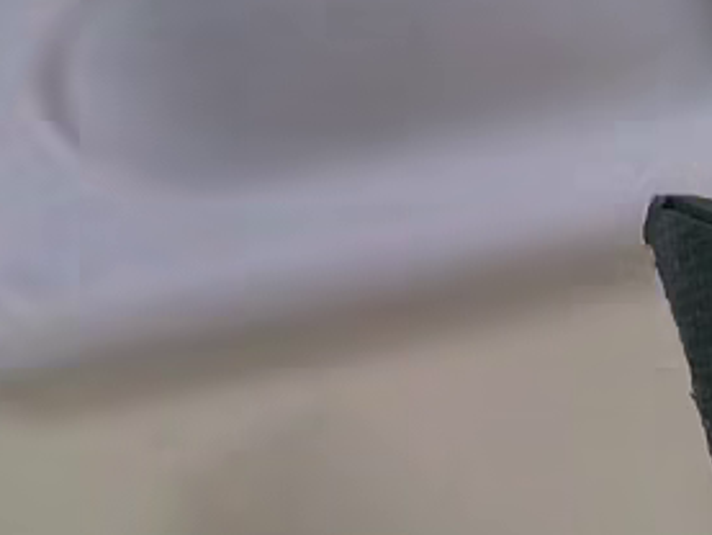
Say the depth of pixel (679,29). Report lengths in mm. Return JSON.
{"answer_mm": 177}
Say the depth of pixel (21,189). Report lengths in mm. Return JSON.
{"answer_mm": 151}
Say the depth of pixel (160,487). Report lengths in mm. Return JSON.
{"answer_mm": 137}
Say the depth of pixel (595,11). Report lengths in mm. Return JSON.
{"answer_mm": 176}
Say the depth of pixel (21,109). Report lengths in mm. Return JSON.
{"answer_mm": 157}
Say the depth of pixel (685,266). Report lengths in mm. Return JSON.
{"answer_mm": 99}
